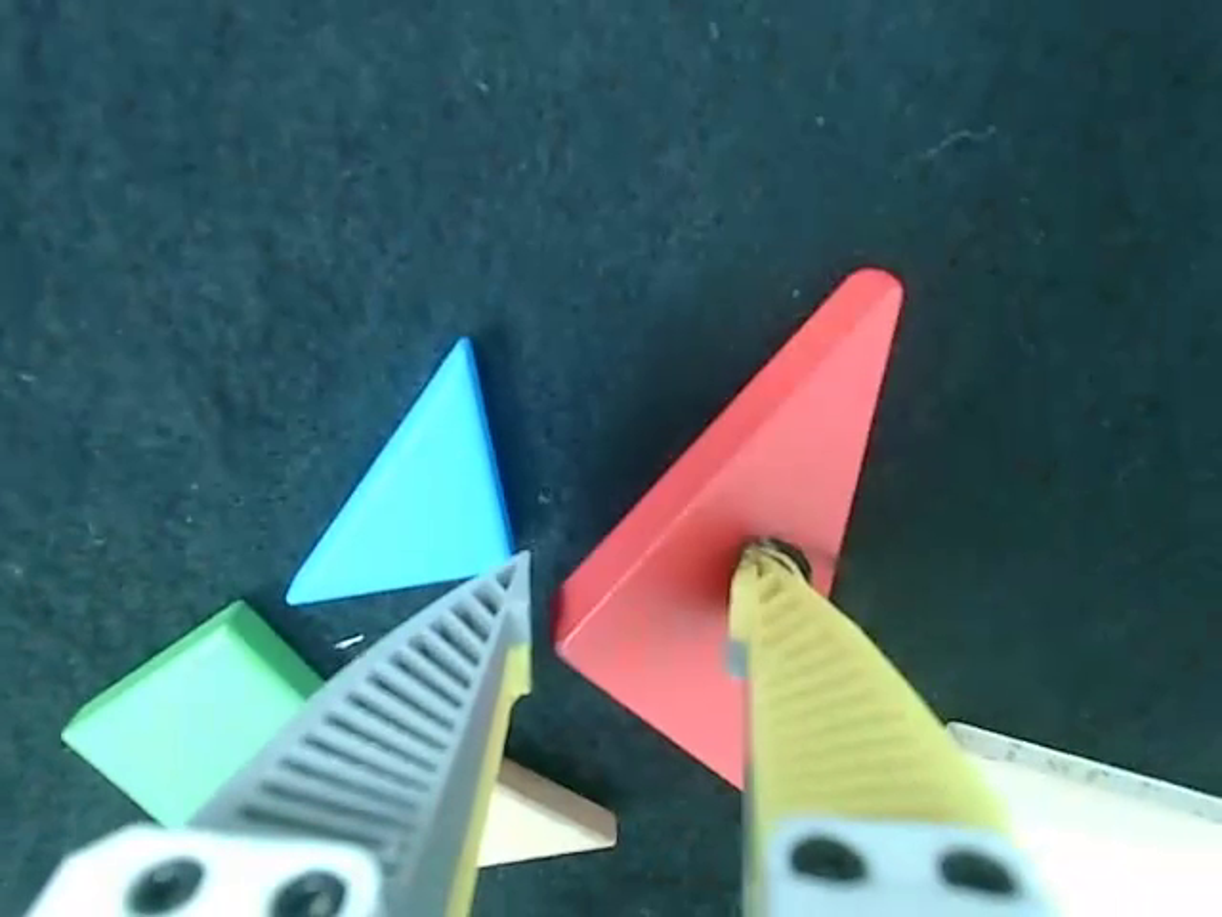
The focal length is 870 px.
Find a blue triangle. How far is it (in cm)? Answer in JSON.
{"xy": [411, 497], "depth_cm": 11.7}
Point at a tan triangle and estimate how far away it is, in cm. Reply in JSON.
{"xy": [552, 826], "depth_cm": 13.6}
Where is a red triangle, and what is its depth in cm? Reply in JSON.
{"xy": [781, 461], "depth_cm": 11.5}
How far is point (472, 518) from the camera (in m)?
0.12
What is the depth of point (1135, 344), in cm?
10.9
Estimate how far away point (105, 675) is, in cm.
13.2
